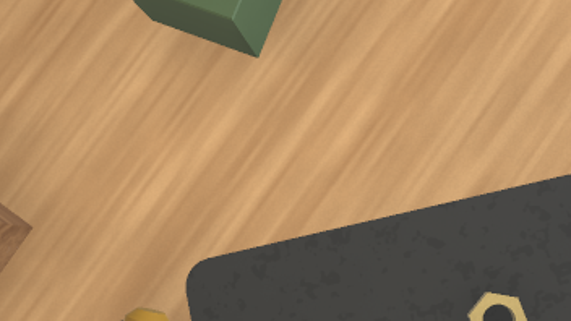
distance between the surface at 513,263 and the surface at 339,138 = 7 centimetres
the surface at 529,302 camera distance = 25 centimetres
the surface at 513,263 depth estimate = 25 centimetres
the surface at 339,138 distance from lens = 27 centimetres
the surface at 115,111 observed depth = 28 centimetres
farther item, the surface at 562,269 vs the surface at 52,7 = the surface at 52,7
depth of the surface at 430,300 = 25 centimetres
